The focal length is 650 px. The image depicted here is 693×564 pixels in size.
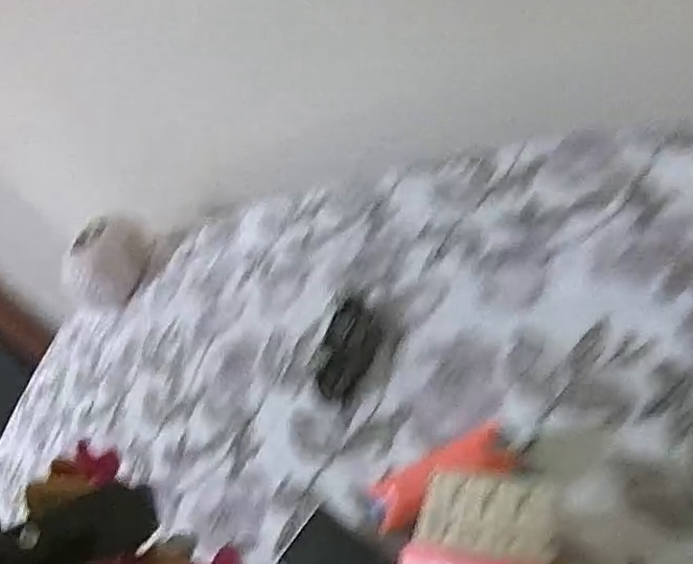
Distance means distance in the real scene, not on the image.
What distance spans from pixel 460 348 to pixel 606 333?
0.08 m

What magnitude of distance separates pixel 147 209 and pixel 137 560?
72.1 centimetres

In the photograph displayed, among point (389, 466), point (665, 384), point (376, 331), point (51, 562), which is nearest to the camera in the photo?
point (51, 562)

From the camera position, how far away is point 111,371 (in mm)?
635

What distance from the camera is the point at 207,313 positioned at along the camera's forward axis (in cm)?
56.8

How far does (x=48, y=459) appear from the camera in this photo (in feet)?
2.04

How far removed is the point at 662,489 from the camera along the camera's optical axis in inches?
8.69

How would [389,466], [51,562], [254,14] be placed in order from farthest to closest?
[254,14]
[389,466]
[51,562]

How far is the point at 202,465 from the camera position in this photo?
1.401 ft

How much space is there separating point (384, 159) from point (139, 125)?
316 millimetres

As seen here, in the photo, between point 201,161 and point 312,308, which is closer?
point 312,308

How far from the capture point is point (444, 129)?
502 mm

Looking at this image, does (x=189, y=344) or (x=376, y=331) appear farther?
(x=189, y=344)

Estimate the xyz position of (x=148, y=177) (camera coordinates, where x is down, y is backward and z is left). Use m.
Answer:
(-0.136, -0.773, 0.250)

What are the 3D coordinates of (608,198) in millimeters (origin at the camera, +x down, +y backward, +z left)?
(-53, -353, -149)

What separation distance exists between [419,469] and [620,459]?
0.09m

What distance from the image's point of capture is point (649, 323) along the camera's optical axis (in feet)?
0.91

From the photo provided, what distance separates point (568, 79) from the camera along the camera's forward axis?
412mm

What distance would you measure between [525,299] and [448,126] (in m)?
0.21

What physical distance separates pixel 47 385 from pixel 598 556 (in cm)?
73.1

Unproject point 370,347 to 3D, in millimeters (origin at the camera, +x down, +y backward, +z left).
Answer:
(39, -379, -14)

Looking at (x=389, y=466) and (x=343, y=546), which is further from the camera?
(x=389, y=466)

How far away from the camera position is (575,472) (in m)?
0.25
